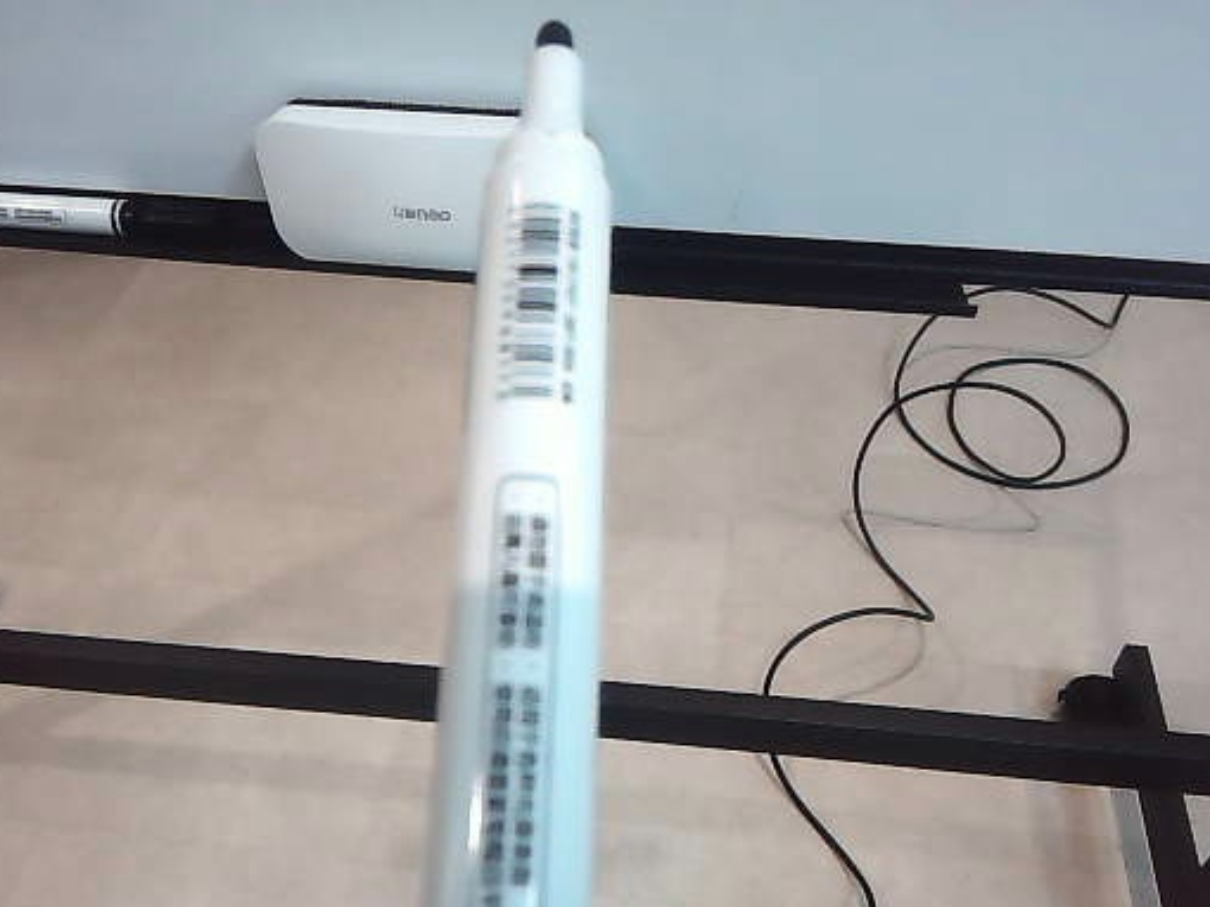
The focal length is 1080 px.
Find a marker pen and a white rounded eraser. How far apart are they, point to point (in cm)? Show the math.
Marker pen: pixel (527, 476), depth ≈ 10.5 cm
White rounded eraser: pixel (390, 186), depth ≈ 41.3 cm
Gap across the image ≈ 15.5 cm
Depth gap = 41.3 − 10.5 = 30.8 cm
Total distance = √(gap across the image² + depth gap²) = √(15.5² + 30.8²) = 34.5 cm
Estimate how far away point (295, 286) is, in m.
1.596
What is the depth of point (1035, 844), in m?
0.991
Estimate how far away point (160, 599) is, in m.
1.210
